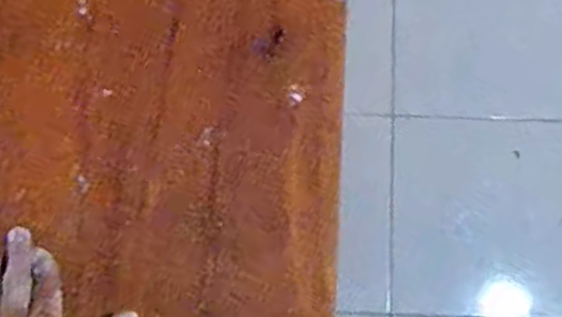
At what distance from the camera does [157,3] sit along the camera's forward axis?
0.631 meters

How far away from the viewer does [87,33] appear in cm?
63.5

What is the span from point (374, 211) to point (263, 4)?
89.6 cm

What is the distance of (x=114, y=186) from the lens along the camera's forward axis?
0.613 meters

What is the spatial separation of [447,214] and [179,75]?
3.147 feet

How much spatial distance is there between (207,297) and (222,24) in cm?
22.2

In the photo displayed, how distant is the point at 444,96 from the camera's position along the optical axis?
1.506m

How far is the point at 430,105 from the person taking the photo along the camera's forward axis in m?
1.504

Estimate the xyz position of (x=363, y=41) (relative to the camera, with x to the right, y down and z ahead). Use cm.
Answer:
(17.4, -24.7, 155.3)

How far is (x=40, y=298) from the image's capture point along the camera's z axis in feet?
1.757

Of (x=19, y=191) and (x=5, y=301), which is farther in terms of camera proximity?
(x=19, y=191)

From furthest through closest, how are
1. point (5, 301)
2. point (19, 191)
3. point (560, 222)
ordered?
point (560, 222) > point (19, 191) > point (5, 301)

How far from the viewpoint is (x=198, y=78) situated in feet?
2.031

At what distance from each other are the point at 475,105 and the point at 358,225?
346 millimetres

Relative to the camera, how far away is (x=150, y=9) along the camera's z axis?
0.632 meters

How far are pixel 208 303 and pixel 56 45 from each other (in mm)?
250

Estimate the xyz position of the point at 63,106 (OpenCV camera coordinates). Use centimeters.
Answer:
(-17.7, -4.3, 62.2)

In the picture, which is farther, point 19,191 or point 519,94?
point 519,94

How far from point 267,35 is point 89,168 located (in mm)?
179

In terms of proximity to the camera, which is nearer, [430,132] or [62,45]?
[62,45]

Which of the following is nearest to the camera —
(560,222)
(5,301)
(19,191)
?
(5,301)

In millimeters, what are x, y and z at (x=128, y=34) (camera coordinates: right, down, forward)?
(-126, -104, 626)

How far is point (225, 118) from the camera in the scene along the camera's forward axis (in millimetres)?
614
